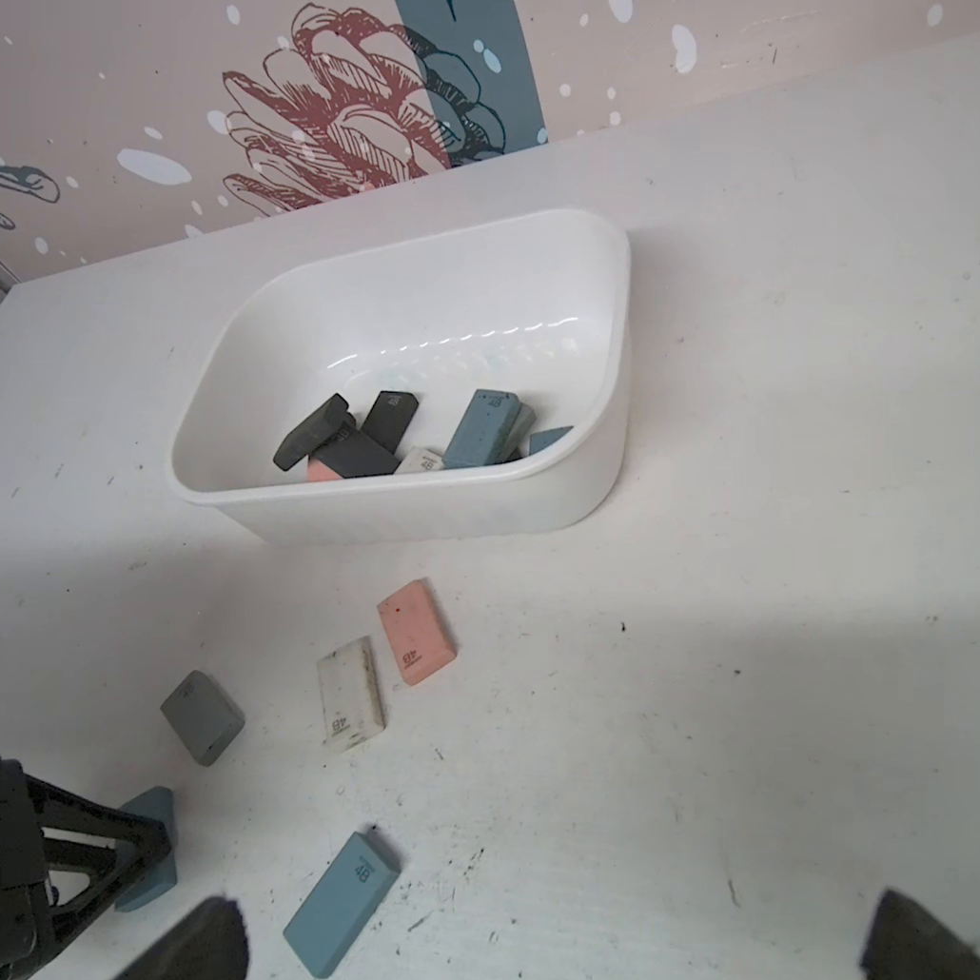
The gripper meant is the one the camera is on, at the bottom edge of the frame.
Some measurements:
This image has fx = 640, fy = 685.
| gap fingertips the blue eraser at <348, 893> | 19.5 cm |
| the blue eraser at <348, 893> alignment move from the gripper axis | Left by 8.3 cm / down by 13.7 cm |
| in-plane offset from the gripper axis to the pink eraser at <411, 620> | Left by 7.0 cm / down by 7.3 cm |
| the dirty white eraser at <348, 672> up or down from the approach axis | Down |
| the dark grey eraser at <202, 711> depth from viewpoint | 32.2 cm |
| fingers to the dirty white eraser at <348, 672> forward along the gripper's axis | 19.0 cm |
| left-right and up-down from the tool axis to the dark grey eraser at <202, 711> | Left by 17.8 cm / down by 11.8 cm |
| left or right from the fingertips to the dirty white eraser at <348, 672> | Left |
